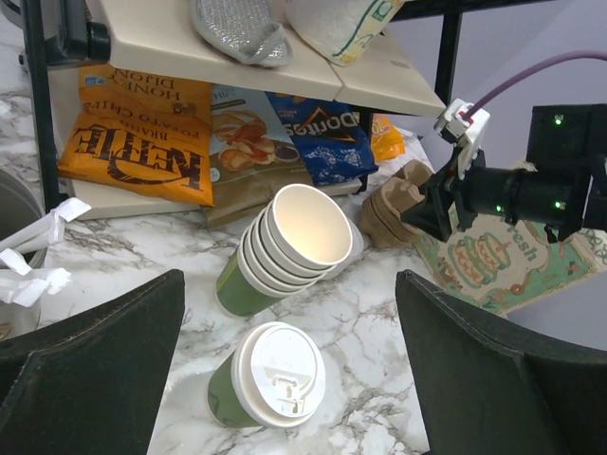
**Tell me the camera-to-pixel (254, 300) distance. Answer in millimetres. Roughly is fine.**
395mm.

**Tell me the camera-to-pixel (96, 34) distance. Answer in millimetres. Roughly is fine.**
246mm.

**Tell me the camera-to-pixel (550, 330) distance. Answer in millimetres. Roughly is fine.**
769mm.

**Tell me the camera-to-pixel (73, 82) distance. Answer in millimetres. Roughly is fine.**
446mm.

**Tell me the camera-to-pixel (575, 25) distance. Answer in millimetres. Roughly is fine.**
776mm.

